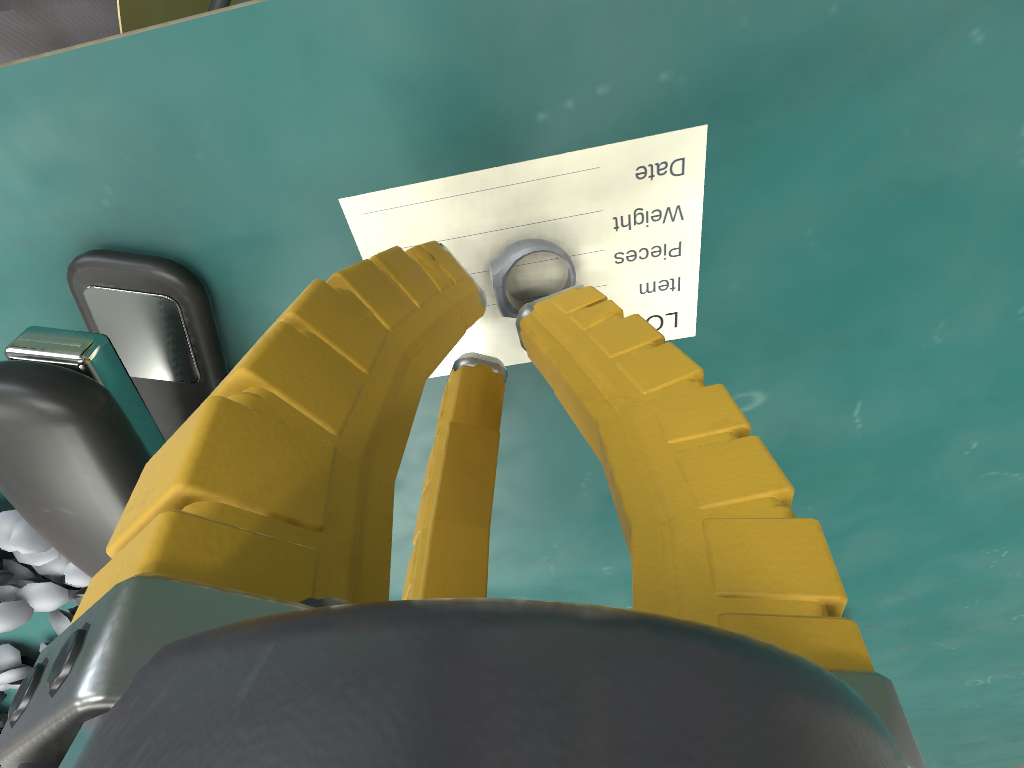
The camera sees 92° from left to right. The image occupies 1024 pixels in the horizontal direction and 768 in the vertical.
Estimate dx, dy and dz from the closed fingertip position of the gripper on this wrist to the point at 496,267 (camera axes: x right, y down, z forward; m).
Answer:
(0.001, -0.020, 0.007)

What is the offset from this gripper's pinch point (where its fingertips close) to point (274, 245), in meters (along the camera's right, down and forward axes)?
(-0.065, -0.027, 0.011)

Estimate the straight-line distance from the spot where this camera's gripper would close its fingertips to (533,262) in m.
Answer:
0.030

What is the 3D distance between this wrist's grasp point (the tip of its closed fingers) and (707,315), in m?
0.076

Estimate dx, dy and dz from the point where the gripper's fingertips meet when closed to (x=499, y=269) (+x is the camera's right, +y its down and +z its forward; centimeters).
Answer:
(0.2, -1.9, 0.6)

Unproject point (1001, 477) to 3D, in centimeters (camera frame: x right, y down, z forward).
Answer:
(21.6, 4.1, 21.8)

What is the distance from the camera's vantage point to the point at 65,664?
34 millimetres

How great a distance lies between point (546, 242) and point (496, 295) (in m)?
0.021

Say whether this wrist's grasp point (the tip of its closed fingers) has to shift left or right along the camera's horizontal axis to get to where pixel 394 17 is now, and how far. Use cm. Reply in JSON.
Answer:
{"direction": "left", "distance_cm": 2.1}

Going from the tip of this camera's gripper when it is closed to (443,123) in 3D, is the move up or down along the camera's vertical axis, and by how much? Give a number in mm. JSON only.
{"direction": "up", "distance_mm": 53}

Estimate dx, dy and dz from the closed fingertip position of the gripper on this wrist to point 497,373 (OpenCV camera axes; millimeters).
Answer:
(1, 11, 2)

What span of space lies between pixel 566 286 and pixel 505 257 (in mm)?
23

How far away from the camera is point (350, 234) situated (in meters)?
0.144

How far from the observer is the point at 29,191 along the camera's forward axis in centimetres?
13.5

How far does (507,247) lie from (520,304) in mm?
19

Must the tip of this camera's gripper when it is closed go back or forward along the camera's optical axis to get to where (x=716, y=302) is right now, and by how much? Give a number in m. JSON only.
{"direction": "forward", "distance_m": 0.025}

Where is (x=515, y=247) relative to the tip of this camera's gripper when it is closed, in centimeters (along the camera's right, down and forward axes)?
(0.6, -2.6, 0.6)

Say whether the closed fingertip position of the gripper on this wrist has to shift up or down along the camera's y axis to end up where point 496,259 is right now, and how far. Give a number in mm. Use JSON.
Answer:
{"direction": "up", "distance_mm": 23}

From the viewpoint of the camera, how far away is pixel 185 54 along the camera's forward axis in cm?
11.6

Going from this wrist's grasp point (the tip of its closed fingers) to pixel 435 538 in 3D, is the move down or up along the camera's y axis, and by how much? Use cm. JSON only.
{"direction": "down", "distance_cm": 4.7}
